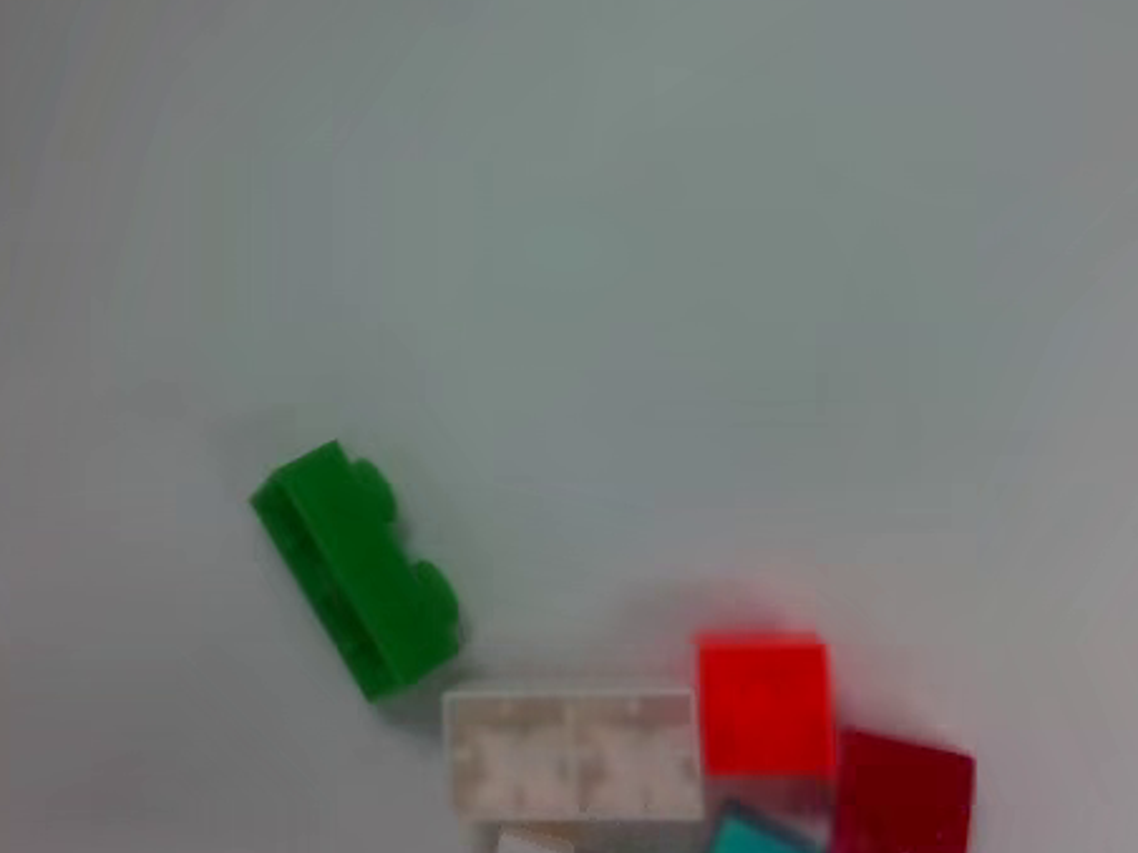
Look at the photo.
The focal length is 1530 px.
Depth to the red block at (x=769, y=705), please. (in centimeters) 18.8 cm
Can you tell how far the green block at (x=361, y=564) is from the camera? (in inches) 7.6 in
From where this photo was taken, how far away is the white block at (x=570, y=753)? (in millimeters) 191 mm
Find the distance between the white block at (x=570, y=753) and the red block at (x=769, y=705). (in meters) 0.025 m
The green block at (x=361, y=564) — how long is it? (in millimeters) 32 mm
